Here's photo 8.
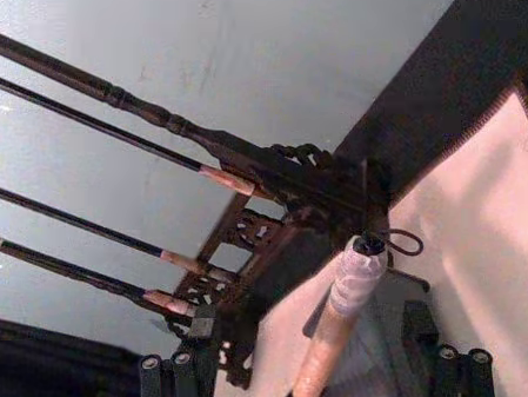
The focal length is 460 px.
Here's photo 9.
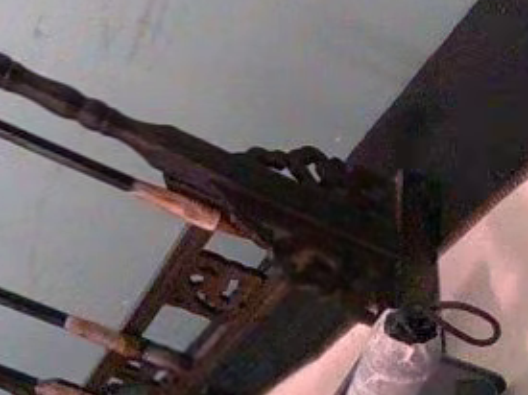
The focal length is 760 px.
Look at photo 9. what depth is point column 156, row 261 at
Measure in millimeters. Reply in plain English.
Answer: Maybe 655 millimetres.
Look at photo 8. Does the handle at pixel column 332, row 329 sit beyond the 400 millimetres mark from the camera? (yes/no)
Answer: No.
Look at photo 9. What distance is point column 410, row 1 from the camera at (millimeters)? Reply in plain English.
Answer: Roughly 428 millimetres.
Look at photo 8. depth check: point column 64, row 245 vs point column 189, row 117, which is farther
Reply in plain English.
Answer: I'd go with point column 64, row 245.
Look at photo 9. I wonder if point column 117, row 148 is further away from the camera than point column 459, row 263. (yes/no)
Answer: Yes.
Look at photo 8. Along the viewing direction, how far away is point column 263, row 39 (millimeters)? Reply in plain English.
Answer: I'd estimate 427 millimetres.
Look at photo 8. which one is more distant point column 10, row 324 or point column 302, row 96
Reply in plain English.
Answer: Point column 10, row 324 is more distant.
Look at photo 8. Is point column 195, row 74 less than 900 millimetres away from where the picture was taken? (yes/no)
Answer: Yes.
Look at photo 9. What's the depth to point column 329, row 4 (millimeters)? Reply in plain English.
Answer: It's roughly 438 millimetres from the lens.
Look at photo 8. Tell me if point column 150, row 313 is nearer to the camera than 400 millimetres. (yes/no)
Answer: No.
